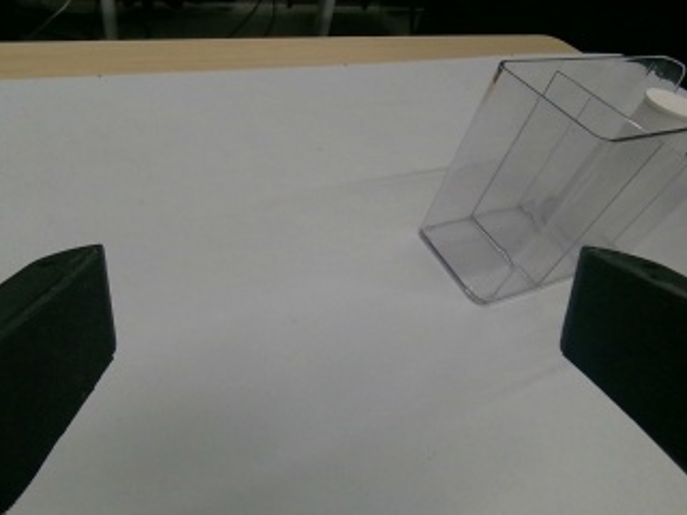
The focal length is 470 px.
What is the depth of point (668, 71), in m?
0.251
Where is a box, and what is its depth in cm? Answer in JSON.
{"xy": [569, 177], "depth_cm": 18.5}
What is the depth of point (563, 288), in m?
0.262
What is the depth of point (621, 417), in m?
0.210
